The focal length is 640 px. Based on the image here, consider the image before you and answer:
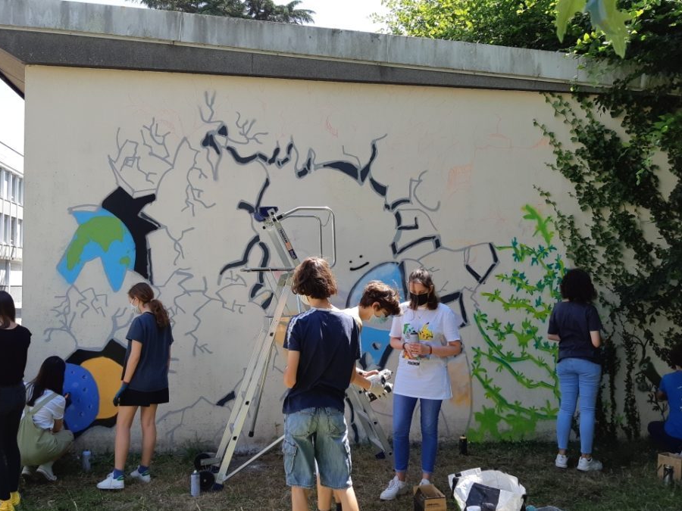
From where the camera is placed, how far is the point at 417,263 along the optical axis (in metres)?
6.07

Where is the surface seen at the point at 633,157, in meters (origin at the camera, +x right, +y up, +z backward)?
(2.78, 0.93, -6.19)

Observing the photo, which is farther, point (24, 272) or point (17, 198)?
point (17, 198)

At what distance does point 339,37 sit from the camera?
584 cm

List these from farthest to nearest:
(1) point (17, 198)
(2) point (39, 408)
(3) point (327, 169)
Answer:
(1) point (17, 198) > (3) point (327, 169) > (2) point (39, 408)

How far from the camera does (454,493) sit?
4206 mm

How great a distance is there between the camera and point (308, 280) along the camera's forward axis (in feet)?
11.3

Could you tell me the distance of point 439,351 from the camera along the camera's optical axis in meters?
4.53

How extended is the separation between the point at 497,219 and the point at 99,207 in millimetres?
3661

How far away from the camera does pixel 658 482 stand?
16.7ft

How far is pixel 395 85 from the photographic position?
6065 millimetres

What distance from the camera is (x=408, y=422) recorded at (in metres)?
4.67

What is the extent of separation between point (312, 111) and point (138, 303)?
7.70 feet

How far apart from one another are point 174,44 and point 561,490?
4864mm

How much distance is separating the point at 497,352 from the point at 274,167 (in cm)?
273

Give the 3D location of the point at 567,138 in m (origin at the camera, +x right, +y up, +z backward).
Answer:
(2.20, 1.13, -6.31)

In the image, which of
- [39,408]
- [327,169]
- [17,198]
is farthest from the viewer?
[17,198]

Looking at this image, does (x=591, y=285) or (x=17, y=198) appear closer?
(x=591, y=285)

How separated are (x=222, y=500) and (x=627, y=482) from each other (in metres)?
3.14

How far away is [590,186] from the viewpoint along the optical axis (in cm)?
628

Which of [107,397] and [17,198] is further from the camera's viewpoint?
[17,198]

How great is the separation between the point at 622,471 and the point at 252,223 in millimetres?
3780

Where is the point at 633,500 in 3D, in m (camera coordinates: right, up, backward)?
(2.12, -1.77, -4.70)
